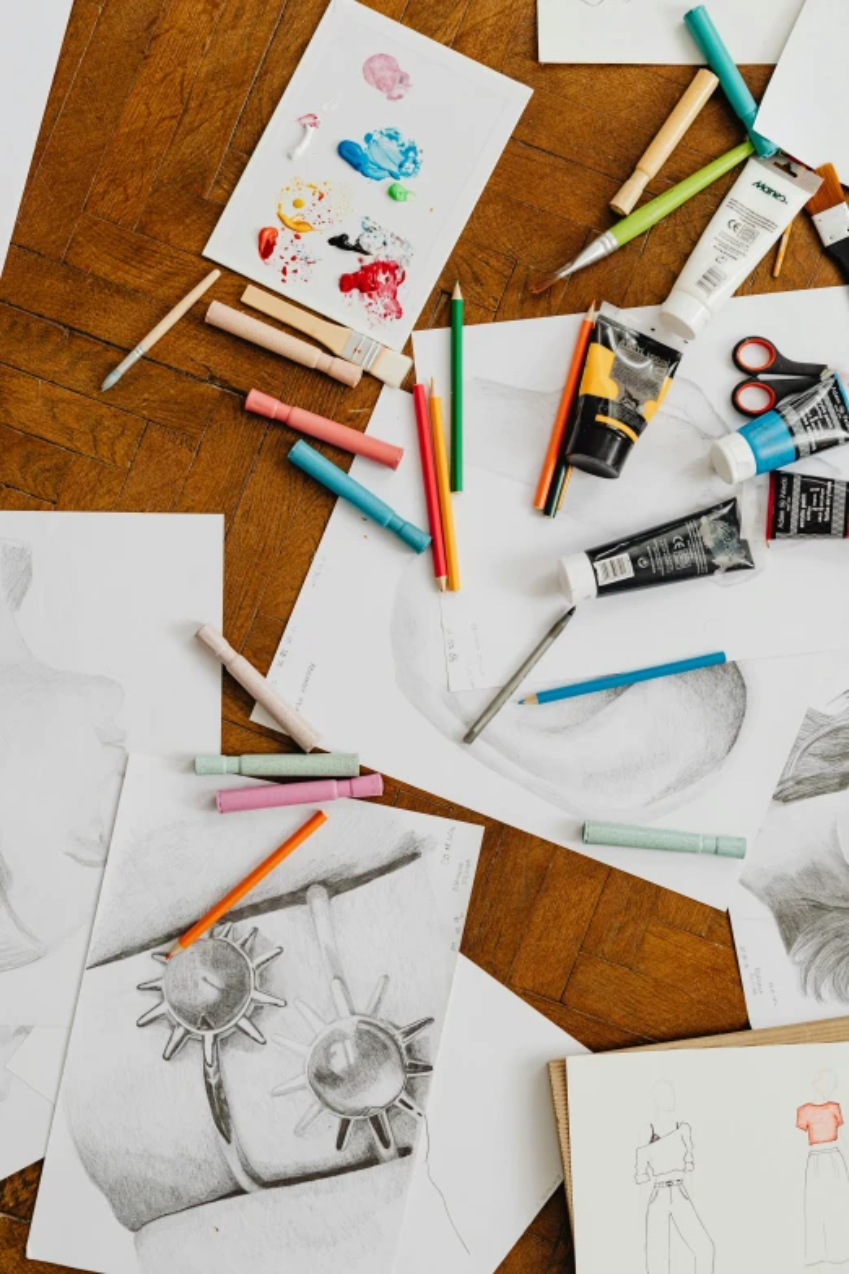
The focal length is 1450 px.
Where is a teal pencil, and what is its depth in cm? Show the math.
Location: (456, 389)
Opposite edges: (456, 283), (456, 490)
Size in the image = 490 - 283 = 207 px
Actual size ≈ 17.2 cm
Depth = focal length · actual size / size in the image = 1450 · 17.2 / 207 = 120.5 cm
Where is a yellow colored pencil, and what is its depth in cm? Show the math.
Location: (444, 490)
Opposite edges: (431, 378), (456, 591)
Size in the image = √((456 - 431)² + (591 - 378)²) = 214 px
Actual size ≈ 17.8 cm
Depth = focal length · actual size / size in the image = 1450 · 17.8 / 214 = 120.6 cm
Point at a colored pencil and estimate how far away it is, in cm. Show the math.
Location: (430, 485)
Opposite edges: (418, 384), (443, 591)
Size in the image = √((443 - 418)² + (591 - 384)²) = 209 px
Actual size ≈ 17.3 cm
Depth = focal length · actual size / size in the image = 1450 · 17.3 / 209 = 120.0 cm
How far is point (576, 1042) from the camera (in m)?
1.21
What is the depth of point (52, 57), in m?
1.21
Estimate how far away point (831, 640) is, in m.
1.22
